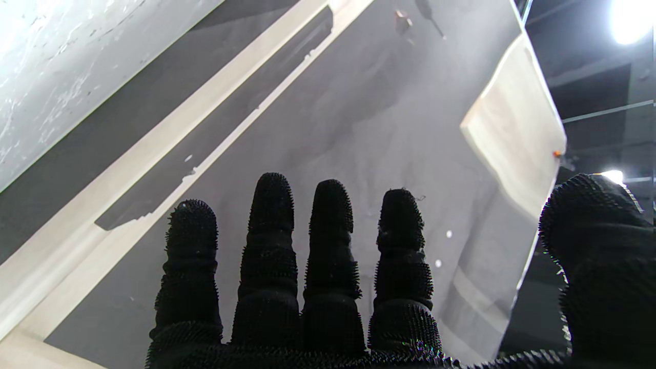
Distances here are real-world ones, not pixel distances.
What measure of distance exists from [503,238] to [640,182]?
107.85 inches

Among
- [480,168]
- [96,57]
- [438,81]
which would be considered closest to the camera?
[96,57]

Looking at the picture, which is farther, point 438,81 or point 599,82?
point 599,82

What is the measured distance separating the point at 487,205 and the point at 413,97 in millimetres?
435

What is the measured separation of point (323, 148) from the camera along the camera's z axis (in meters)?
0.592

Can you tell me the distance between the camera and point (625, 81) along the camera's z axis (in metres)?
2.550

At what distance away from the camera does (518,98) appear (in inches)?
39.04

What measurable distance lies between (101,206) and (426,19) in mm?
848

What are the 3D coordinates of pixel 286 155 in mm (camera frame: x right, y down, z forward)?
(-73, -64, 549)

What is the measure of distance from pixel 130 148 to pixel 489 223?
95.7cm

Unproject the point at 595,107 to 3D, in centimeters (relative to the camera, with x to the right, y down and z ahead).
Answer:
(272.5, -80.7, 276.1)

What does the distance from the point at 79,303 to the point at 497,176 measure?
1.072 meters

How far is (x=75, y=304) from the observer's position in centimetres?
37.3

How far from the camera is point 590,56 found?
2736mm

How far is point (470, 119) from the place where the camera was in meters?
0.849

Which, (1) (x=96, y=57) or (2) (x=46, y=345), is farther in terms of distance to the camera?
(2) (x=46, y=345)

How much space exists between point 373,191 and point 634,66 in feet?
11.337

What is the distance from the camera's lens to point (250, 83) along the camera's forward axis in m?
0.511

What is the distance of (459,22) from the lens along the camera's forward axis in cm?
83.2

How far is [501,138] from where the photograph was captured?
0.931 m

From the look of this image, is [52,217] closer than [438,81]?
Yes

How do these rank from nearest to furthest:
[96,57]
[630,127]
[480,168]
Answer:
[96,57], [480,168], [630,127]

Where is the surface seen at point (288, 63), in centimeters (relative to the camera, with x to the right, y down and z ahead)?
(-7.0, -24.5, 55.1)
